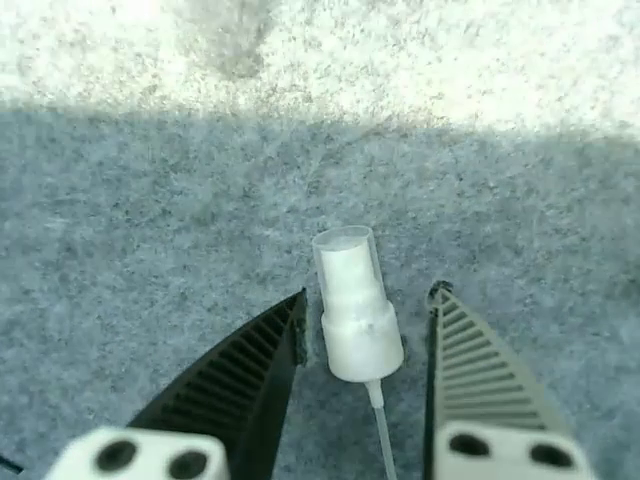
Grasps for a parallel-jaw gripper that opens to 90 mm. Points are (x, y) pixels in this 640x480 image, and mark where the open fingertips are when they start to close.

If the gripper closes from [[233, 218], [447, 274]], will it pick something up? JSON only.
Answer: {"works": false, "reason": "slips"}

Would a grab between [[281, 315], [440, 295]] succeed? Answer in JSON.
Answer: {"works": true}

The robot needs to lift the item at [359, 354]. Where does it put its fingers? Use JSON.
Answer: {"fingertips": [[286, 309], [429, 281]]}

